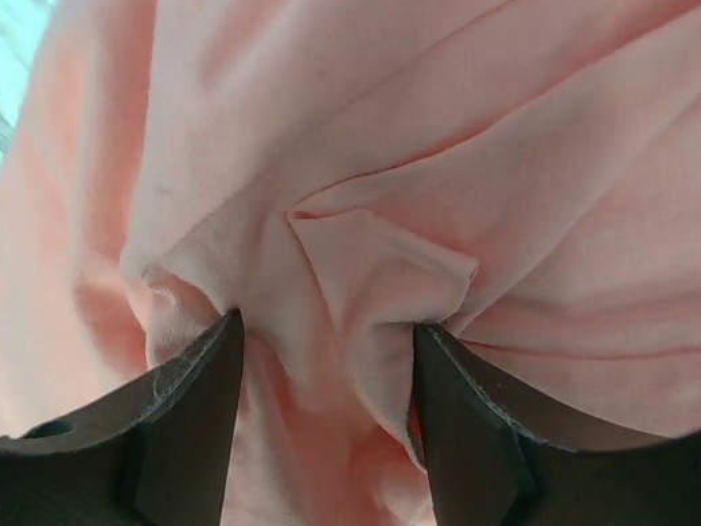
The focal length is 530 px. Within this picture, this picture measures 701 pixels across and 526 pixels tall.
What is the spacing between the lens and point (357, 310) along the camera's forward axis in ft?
0.463

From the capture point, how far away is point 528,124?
0.401ft

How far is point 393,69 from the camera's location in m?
0.125

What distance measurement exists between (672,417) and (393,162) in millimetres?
96

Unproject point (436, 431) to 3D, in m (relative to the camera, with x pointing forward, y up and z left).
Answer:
(0.116, -0.037, -0.019)

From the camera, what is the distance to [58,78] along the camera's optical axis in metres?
0.150

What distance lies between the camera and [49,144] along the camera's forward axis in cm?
16.1

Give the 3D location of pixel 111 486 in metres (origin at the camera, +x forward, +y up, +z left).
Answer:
(0.061, -0.026, 0.028)

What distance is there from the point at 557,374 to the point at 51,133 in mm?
164

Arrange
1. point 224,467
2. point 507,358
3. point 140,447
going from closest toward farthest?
point 140,447
point 224,467
point 507,358

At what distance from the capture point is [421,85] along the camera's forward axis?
4.93 inches

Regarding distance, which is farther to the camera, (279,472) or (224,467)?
(279,472)

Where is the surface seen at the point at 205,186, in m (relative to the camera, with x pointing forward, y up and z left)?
(0.135, 0.020, 0.038)

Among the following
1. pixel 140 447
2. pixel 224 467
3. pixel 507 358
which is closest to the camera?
pixel 140 447

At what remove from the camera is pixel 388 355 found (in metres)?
0.142

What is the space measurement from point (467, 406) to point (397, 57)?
0.266 feet

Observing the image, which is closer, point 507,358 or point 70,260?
point 507,358

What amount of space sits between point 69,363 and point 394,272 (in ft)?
0.426

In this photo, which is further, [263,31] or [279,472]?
[279,472]

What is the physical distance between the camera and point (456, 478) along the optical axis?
0.322 feet

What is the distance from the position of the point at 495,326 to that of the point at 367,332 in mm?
34

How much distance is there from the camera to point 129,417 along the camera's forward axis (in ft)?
0.260
